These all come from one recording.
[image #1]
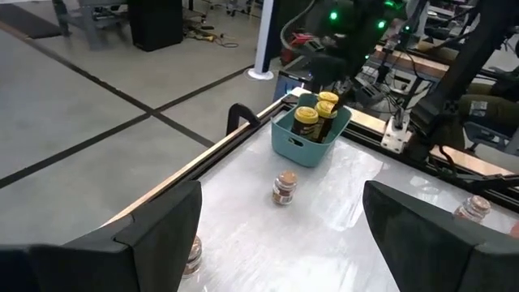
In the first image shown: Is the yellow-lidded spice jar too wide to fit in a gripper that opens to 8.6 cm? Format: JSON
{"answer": false}
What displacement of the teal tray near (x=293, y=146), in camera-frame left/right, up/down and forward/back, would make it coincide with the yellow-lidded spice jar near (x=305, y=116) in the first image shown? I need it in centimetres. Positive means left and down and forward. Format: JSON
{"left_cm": -2.4, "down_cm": -6.2, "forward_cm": -1.3}
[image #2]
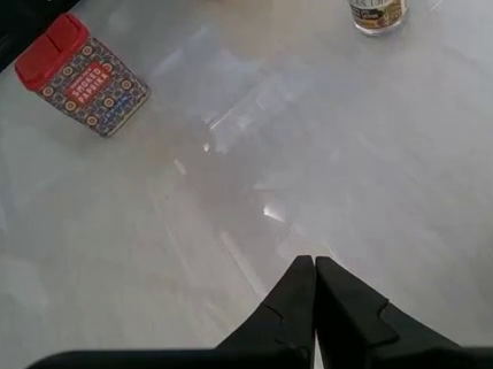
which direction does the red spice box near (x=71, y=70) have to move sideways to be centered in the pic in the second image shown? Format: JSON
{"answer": "right"}
